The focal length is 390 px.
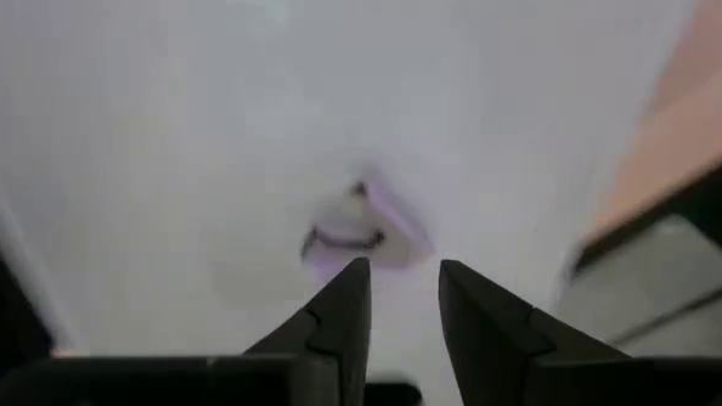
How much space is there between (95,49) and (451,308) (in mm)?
139

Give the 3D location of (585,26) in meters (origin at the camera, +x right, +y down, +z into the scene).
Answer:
(0.078, -0.061, 0.134)

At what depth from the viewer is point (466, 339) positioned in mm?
85

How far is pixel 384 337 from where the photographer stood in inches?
6.20

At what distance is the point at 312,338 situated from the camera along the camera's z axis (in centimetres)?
6.3

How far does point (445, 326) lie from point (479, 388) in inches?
0.89

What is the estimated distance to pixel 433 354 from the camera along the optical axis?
0.156m

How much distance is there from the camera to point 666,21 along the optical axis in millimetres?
134

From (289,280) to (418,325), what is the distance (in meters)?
0.056

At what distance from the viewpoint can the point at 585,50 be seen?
0.139 metres

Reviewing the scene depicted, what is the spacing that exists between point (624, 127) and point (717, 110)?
0.036 m

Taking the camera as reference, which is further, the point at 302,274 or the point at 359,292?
the point at 302,274

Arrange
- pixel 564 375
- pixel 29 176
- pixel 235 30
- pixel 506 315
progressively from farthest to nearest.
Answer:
pixel 29 176, pixel 235 30, pixel 506 315, pixel 564 375

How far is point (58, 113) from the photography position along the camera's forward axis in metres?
0.141

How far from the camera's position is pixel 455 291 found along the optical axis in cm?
9.0

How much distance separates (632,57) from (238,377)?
0.548ft

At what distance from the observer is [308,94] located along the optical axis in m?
0.137

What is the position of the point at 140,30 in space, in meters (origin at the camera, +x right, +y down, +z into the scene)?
(-0.072, -0.056, 0.127)

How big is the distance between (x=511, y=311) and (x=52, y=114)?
6.42 inches

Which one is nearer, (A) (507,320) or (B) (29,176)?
(A) (507,320)

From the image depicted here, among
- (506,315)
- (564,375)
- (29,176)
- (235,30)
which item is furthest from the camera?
(29,176)

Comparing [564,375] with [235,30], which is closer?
[564,375]

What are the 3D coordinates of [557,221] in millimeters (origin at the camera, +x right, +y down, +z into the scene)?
(88, 8, 174)
